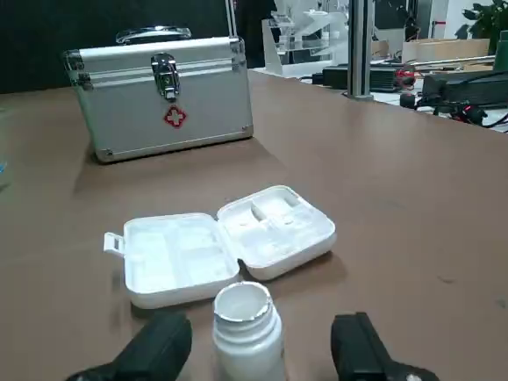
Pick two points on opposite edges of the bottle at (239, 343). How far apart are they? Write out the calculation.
Actual span: about 3.1 cm
Edges: (215, 345), (283, 341)
Span in pixels = sqrt((283 - 215)^2 + (345 - 341)^2) = 68 px
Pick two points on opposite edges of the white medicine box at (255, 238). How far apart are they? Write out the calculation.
Actual span: about 15.3 cm
Edges: (124, 269), (331, 221)
Span in pixels = sqrt((331 - 124)^2 + (269 - 221)^2) = 212 px
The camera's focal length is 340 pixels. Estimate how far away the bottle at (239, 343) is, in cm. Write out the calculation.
Distance = focal length * actual span / span in pixels = 340 * 3.1 / 68 = 15.5 cm
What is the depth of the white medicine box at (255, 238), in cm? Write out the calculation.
Distance = focal length * actual span / span in pixels = 340 * 15.3 / 212 = 24.5 cm
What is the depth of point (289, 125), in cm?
64.4
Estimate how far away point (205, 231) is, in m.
0.291
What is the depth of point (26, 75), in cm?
147.1
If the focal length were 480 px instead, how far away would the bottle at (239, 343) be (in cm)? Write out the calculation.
Distance = focal length * actual span / span in pixels = 480 * 3.1 / 68 = 21.9 cm
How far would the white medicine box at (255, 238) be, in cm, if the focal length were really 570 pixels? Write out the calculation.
Distance = focal length * actual span / span in pixels = 570 * 15.3 / 212 = 41.1 cm
